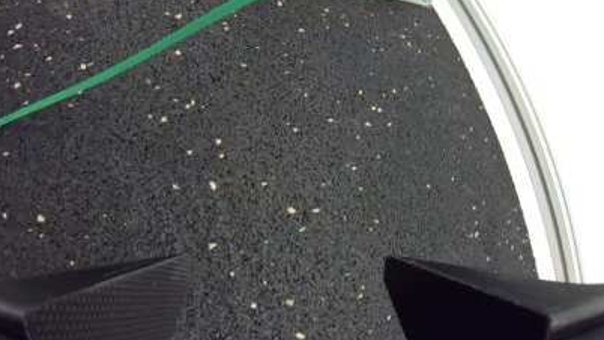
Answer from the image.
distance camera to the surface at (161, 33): 0.244 m
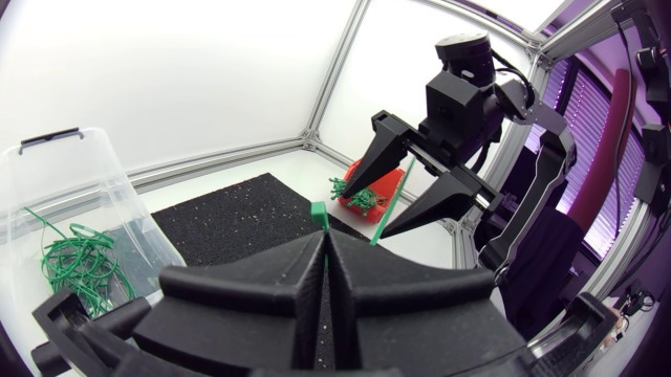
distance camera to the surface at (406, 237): 0.643 m
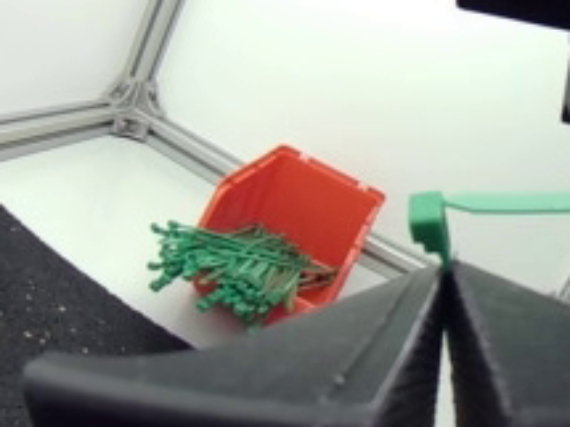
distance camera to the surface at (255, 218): 0.749 m
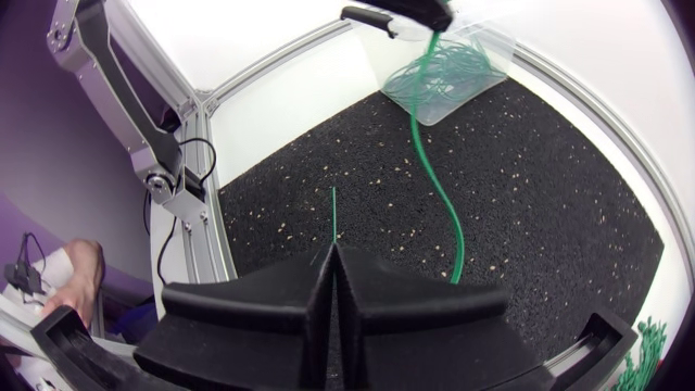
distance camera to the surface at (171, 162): 0.300 m
